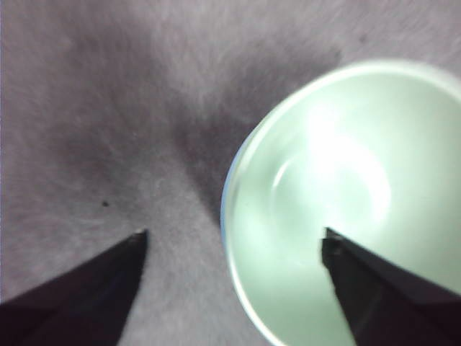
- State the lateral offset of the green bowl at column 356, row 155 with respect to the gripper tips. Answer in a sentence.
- The left/right displacement of the green bowl at column 356, row 155 relative to the tool tip is 0.082 meters to the right.
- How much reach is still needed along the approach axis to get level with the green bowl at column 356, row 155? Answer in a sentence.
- Only counting the approach direction, the green bowl at column 356, row 155 is forward of the fingertip plane by 0.098 meters.
